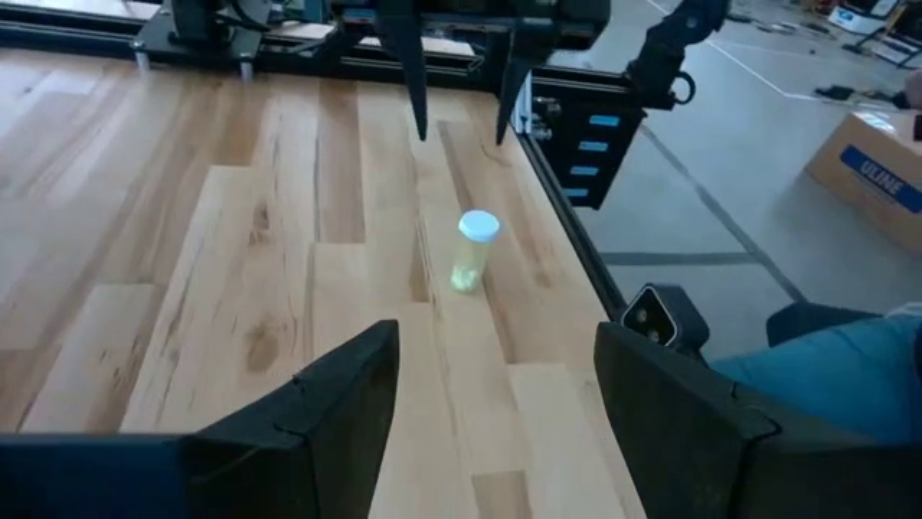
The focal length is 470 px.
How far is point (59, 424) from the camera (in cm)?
24.0
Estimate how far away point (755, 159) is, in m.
2.744
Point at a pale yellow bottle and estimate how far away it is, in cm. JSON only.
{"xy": [479, 224], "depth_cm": 33.1}
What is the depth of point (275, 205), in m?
0.393
